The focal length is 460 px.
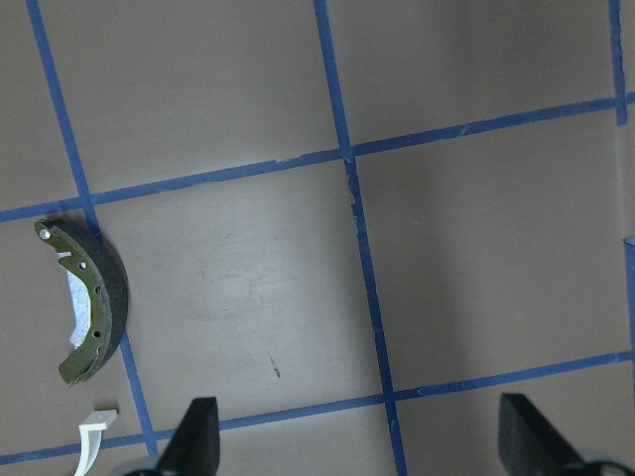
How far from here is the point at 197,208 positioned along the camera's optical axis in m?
0.42

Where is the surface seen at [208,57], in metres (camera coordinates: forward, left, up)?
(0.395, 0.095, 0.157)

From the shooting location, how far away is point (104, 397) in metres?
0.45

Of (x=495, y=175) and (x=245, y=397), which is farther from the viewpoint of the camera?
(x=245, y=397)

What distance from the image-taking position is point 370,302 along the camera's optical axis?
1.421 feet

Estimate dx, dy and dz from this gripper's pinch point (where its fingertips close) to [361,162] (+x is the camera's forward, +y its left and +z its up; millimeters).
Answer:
(250, -25, 127)

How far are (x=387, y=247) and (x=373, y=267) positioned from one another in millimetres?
22

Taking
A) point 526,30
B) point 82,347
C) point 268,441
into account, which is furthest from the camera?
point 268,441

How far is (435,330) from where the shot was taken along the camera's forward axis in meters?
0.44

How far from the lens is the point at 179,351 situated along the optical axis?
17.40 inches

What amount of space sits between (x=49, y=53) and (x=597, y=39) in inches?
18.53

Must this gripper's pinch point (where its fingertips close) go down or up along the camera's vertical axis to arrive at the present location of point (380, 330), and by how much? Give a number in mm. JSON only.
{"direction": "down", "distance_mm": 29}

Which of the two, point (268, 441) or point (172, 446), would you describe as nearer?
point (172, 446)

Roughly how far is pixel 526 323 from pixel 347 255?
0.599 ft

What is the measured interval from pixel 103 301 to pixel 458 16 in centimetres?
39.6

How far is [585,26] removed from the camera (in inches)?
15.32

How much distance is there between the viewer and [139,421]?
45.5cm

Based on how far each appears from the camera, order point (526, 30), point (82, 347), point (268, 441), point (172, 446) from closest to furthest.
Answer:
point (172, 446)
point (526, 30)
point (82, 347)
point (268, 441)

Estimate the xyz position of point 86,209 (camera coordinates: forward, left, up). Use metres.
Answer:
(0.418, 0.212, 0.027)

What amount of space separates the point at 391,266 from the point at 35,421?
0.38m

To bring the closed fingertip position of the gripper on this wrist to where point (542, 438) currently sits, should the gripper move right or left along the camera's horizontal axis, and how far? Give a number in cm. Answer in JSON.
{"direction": "right", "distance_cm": 4.4}

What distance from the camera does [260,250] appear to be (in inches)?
16.71

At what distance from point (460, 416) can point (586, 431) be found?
0.13 meters

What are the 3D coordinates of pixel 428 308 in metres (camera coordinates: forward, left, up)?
(0.434, -0.102, -0.065)

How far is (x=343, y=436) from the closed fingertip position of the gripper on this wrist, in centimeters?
32.8

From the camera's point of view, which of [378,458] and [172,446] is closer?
[172,446]

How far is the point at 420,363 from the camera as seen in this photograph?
444 millimetres
